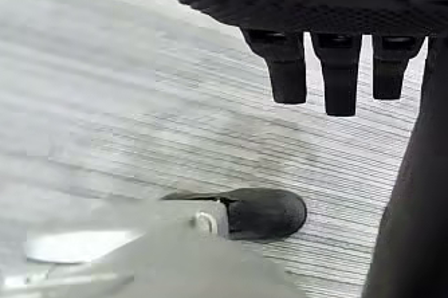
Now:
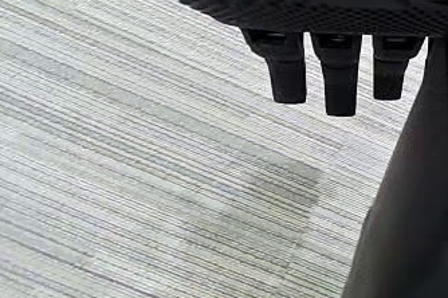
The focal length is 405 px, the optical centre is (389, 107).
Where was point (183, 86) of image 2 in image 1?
out of view
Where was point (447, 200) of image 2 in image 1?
on the gripper
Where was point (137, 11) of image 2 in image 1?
out of view
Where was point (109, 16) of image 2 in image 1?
out of view
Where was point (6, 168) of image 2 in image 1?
out of view
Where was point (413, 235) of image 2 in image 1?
on the gripper
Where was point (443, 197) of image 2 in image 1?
on the gripper
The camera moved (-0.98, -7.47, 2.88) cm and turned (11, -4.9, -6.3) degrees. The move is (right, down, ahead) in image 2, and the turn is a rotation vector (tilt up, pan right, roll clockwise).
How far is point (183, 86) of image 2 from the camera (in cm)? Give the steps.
Match in image 1: out of view, so can't triangulate
Depth by eye ≈ 60.2 cm
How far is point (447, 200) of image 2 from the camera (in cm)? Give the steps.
Match in image 1: it moves with the camera, so can't triangulate
Depth by eye ≈ 6.9 cm
